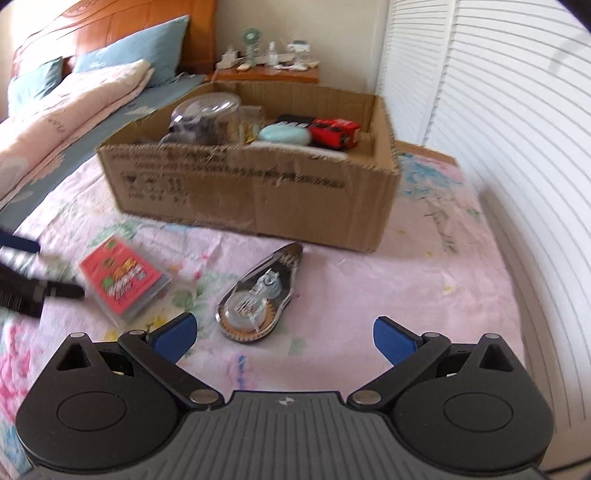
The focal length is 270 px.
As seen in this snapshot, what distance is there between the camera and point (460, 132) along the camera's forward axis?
0.475 m

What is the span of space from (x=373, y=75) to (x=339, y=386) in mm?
1528

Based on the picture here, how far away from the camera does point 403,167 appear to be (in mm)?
321

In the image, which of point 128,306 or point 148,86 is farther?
point 148,86

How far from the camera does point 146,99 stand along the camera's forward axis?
0.814 m

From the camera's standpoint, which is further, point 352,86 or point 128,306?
point 352,86

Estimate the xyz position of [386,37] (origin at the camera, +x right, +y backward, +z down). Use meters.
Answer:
(0.499, -0.990, -1.080)

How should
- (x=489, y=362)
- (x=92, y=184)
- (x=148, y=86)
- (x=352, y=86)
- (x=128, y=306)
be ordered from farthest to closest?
(x=352, y=86) > (x=148, y=86) > (x=92, y=184) > (x=128, y=306) > (x=489, y=362)

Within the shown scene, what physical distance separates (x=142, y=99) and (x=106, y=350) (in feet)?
3.555

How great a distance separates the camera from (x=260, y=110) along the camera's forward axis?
28.7cm

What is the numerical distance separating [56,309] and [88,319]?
0.042 m

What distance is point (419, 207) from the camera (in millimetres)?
263

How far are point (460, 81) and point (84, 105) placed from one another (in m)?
1.058

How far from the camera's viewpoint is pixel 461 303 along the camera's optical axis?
180mm

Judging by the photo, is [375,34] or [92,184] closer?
[92,184]

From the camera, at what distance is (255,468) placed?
1.42 inches

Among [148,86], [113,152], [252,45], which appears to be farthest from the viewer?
[252,45]

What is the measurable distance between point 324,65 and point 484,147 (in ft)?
3.735

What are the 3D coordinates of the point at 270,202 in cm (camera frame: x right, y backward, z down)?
(-1.1, -19.4, -3.6)

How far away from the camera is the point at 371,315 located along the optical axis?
17.8cm

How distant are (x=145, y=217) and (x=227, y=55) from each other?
3.892ft

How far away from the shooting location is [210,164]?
0.181 meters

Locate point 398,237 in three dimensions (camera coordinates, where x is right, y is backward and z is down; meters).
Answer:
(0.100, -0.231, -0.014)
